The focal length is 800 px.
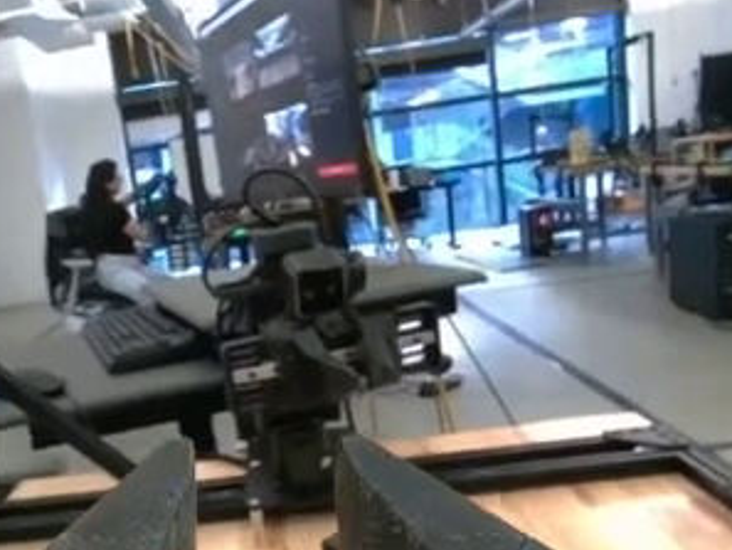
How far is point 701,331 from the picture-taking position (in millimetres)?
4626

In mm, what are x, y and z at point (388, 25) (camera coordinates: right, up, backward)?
(125, 1812, -6142)

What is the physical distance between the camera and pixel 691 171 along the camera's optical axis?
17.878 feet

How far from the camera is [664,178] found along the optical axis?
572.4 centimetres

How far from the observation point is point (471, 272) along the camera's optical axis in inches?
52.95

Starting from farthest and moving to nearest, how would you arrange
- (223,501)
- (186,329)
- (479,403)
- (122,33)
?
(122,33)
(479,403)
(186,329)
(223,501)

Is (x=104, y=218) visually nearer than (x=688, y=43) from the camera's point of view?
Yes

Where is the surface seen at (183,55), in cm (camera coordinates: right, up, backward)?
(-122.2, 146.4, -531.1)

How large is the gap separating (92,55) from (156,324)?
488.1 centimetres

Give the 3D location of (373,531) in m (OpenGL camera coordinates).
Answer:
(0.001, -0.028, -0.087)

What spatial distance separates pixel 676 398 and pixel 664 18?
3533 mm

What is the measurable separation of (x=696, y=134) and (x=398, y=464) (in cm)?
620.8

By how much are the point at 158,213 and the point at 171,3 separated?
1.301 m

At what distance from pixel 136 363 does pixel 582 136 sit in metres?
5.344

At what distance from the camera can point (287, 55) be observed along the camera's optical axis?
1.299 metres

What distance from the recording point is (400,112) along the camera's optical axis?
6087 mm

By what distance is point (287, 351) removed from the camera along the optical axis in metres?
0.626

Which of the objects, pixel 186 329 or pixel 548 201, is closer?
pixel 186 329

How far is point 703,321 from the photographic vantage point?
4.785 metres

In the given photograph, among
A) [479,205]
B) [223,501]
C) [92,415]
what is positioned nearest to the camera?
[223,501]

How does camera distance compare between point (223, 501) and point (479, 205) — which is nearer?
point (223, 501)

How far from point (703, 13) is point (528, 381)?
350.6cm

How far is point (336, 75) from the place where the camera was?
1186 mm
